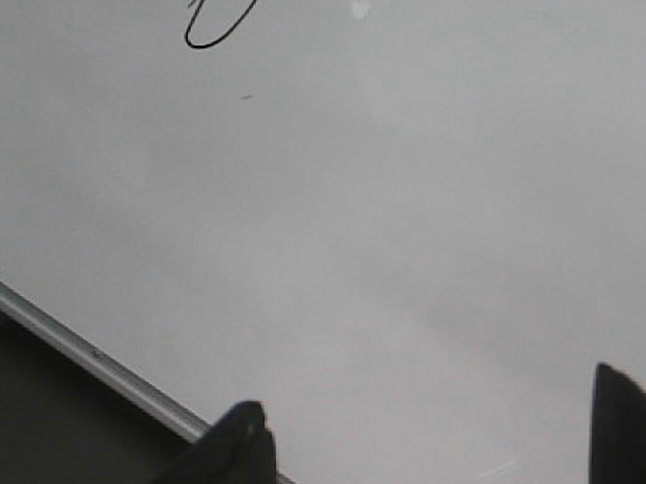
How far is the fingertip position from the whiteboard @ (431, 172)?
Around 26.0 centimeters to the whiteboard.
